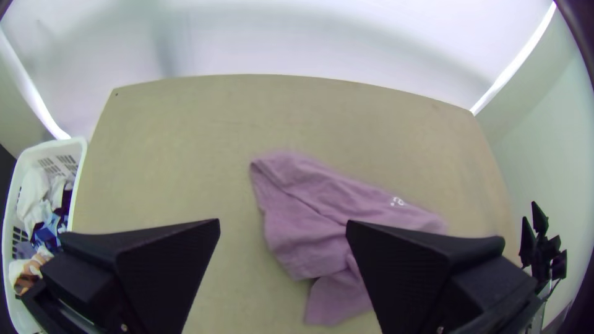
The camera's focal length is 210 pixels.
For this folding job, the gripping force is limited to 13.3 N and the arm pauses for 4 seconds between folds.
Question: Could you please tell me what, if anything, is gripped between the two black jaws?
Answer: Nothing, the jaws are open.

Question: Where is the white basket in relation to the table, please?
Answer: The white basket is next to the left side of the table.

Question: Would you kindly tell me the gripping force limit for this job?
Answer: The gripping force limit is 13.3 N.

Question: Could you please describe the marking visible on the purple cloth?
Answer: The purple cloth has a small white marking near its right end.

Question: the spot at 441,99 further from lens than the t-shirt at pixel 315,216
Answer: yes

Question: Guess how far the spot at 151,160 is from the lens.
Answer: 12.5 inches

